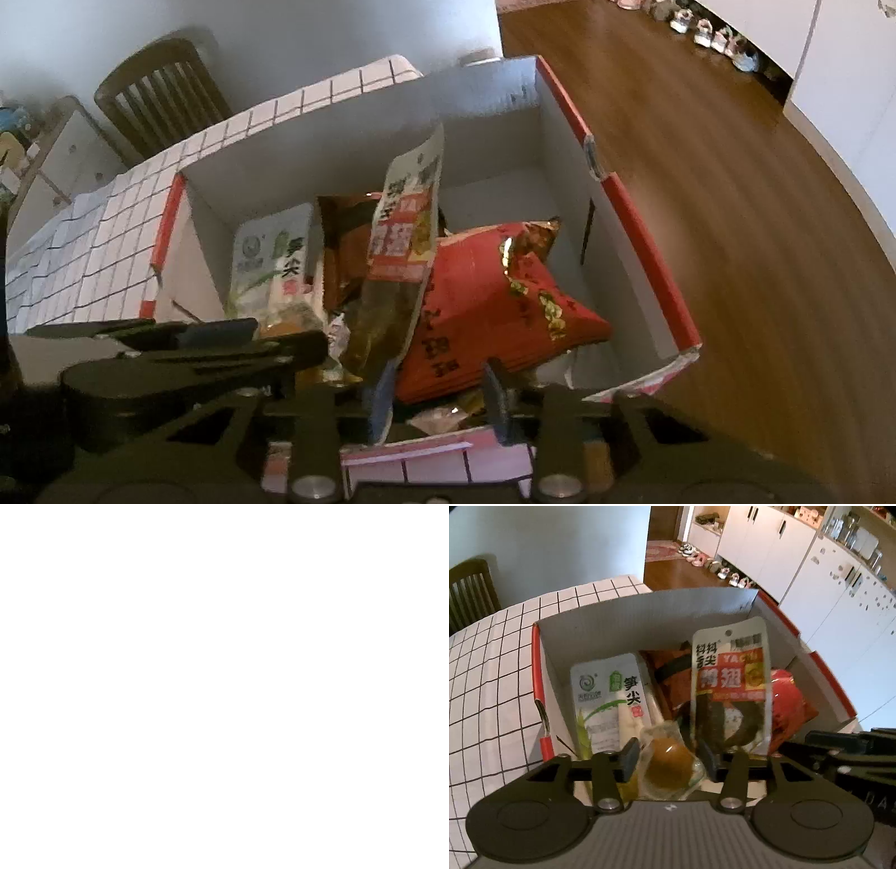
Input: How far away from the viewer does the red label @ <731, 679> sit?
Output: 0.189 meters.
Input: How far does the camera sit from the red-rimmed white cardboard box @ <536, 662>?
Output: 0.139 meters.
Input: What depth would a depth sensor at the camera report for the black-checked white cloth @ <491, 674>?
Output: 0.234 meters.
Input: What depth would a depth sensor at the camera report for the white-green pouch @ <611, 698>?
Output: 0.210 meters.
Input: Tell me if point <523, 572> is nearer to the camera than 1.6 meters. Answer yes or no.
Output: Yes.
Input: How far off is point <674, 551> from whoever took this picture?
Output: 2.170 meters.
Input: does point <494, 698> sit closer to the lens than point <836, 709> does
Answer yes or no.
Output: No.
